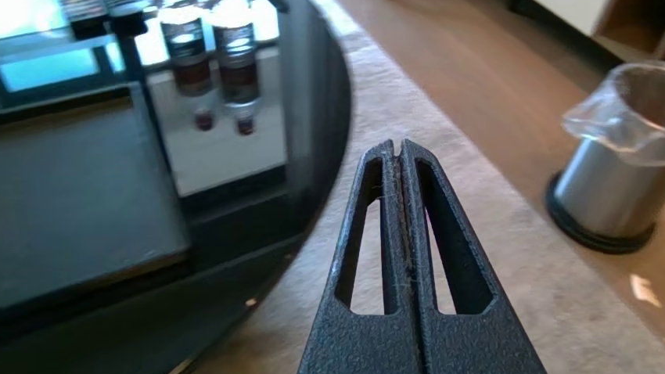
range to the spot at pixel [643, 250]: 98.3 centimeters
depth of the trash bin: 75.6 centimeters
